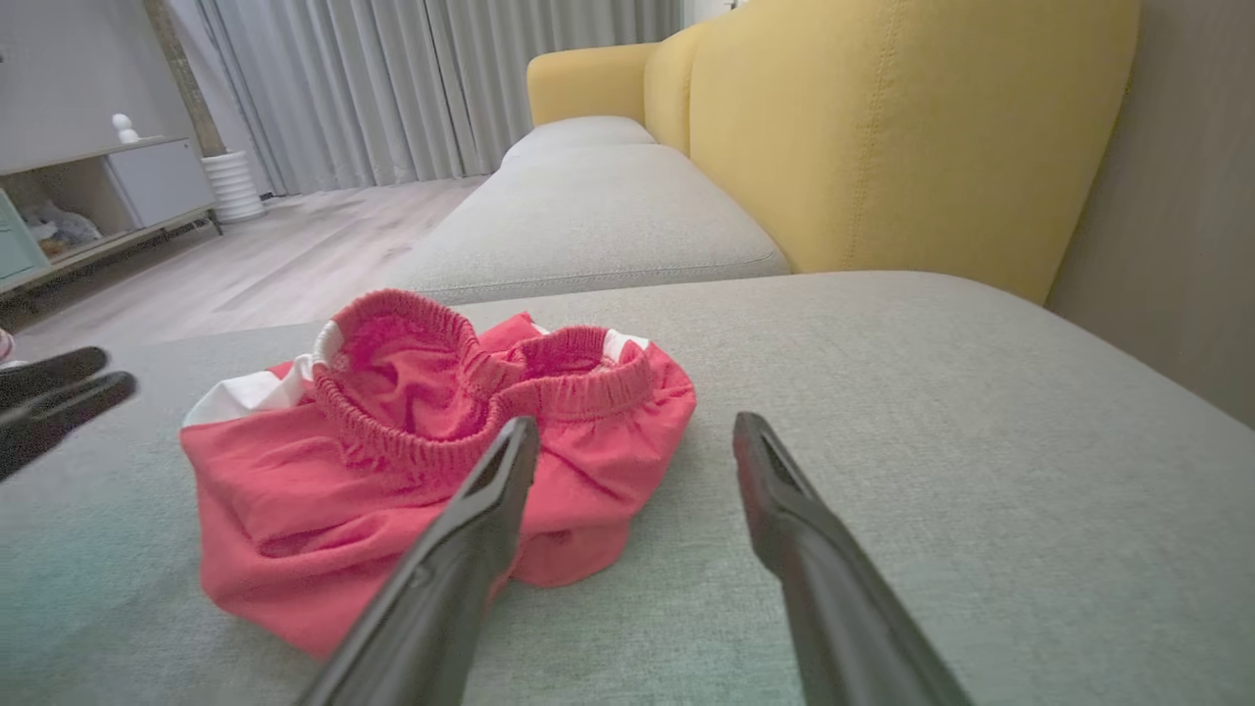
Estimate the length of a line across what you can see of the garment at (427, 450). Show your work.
Physical size ≈ 20.7 cm
Edge pixels: (200, 517), (686, 375)
Apparent size = √((686 - 200)² + (517 - 375)²) = 506 px
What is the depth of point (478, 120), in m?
3.246
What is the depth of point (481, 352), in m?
0.184
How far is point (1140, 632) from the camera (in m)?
0.157
